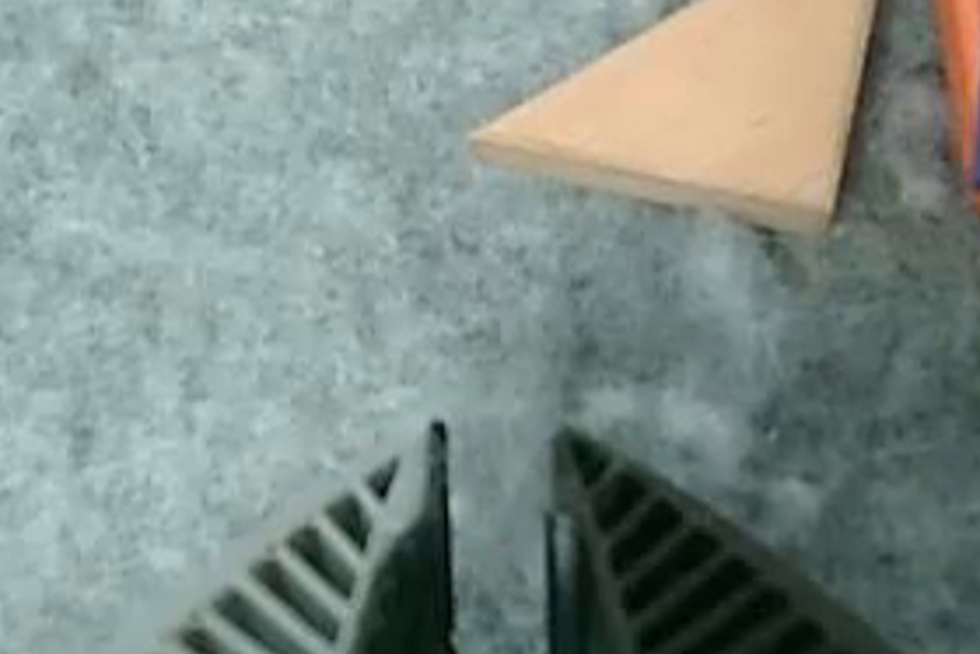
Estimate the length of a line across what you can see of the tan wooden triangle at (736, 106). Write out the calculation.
True size ≈ 2.4 cm
Edges: (679, 7), (808, 228)
Size in the image = √((808 − 679)² + (228 − 7)²) = 256 px
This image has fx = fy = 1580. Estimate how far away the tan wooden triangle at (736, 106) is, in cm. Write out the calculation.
Depth = focal length × true size / size in the image = 1580 × 2.4 / 256 = 14.8 cm
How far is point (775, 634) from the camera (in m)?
0.104
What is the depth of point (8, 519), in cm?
15.4
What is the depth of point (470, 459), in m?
0.152
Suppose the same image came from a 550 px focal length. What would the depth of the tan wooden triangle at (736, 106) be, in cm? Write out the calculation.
Depth = focal length × true size / size in the image = 550 × 2.4 / 256 = 5.2 cm
